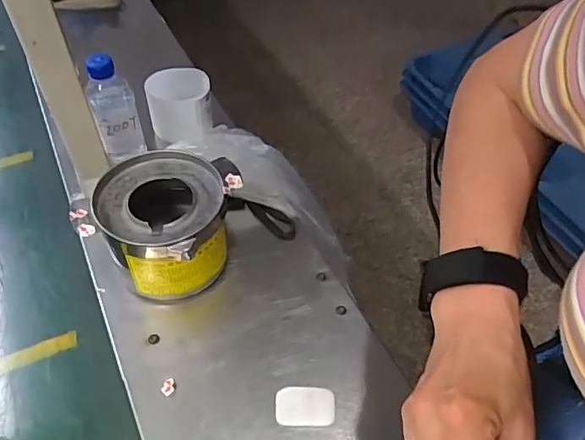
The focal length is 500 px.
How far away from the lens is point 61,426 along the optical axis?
51.2 centimetres

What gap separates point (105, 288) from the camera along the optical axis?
588 millimetres

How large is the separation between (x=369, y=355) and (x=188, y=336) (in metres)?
0.200

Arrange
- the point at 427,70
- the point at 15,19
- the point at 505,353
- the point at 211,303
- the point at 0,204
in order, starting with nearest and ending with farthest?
the point at 505,353, the point at 15,19, the point at 211,303, the point at 0,204, the point at 427,70

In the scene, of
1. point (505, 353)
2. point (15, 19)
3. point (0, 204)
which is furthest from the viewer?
point (0, 204)

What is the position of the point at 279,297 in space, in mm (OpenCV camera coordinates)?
(-15, 91, 594)

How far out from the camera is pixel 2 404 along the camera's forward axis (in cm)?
52.8

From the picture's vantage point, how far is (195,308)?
1.910ft

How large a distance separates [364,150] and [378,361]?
1.298 m

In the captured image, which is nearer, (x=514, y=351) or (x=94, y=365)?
(x=514, y=351)

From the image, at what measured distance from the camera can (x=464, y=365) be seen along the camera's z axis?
26.9cm

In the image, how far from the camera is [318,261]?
63.4cm

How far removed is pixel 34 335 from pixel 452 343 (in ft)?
1.607

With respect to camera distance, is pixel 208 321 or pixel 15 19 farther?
pixel 208 321

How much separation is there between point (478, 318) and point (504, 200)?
7.8 centimetres

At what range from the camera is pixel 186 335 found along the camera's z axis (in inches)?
22.01

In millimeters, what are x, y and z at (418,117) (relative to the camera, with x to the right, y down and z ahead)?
(448, -366, 1795)

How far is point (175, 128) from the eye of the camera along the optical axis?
723 mm

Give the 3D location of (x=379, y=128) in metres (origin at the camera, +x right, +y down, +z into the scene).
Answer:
(0.315, -0.334, 1.832)

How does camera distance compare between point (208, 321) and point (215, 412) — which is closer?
point (215, 412)

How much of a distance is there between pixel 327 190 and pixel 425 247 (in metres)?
0.362

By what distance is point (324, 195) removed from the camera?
162.2 centimetres

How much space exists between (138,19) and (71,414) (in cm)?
92.5
